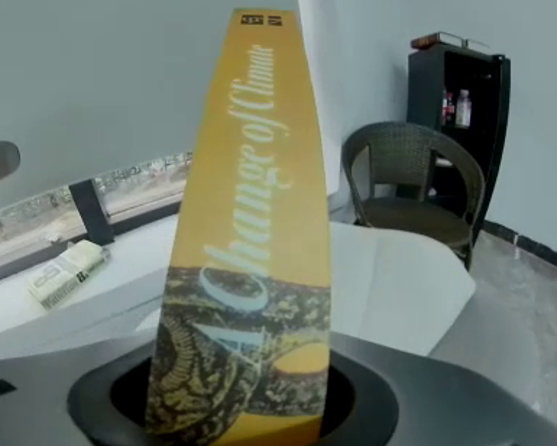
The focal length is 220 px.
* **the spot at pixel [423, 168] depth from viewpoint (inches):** 36
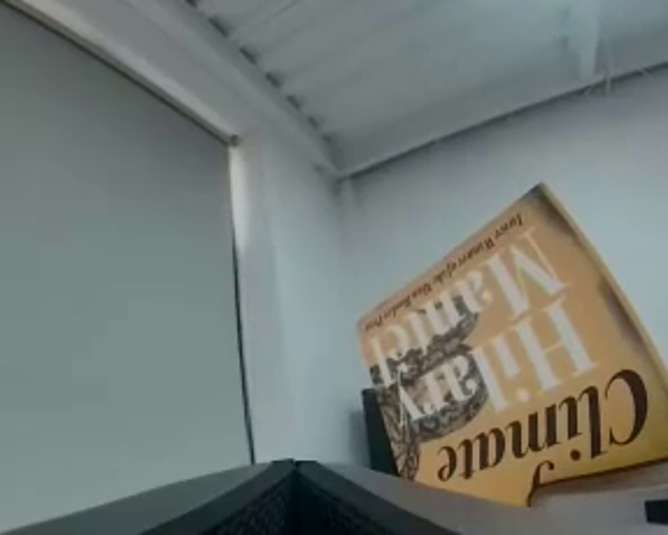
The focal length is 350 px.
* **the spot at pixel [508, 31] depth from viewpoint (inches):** 75
